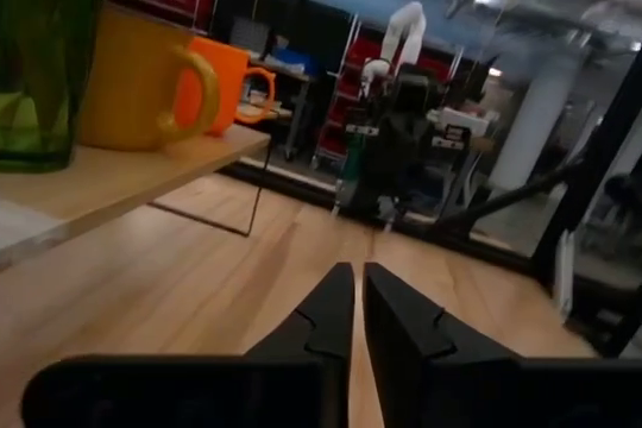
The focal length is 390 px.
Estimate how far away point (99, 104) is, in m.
0.261
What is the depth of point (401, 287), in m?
0.088
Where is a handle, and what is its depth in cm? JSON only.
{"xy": [249, 119], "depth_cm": 42.5}
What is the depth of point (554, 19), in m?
4.490
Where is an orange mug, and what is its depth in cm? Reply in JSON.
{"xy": [227, 58], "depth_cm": 37.7}
